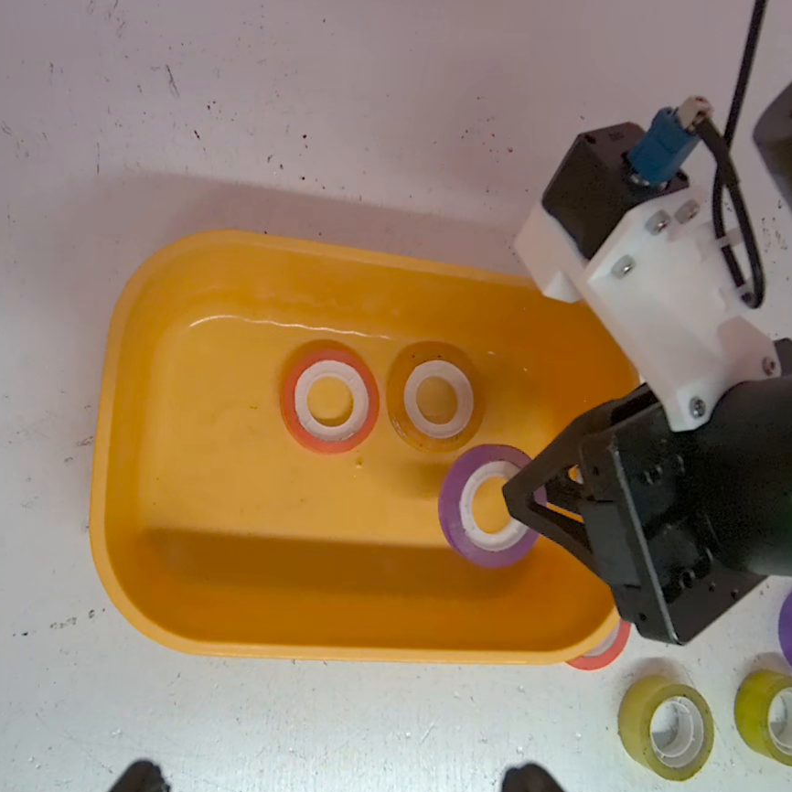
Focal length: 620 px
Query: The yellow-tinted roll @ (671,752): how wide?
Result: 5.3 cm.
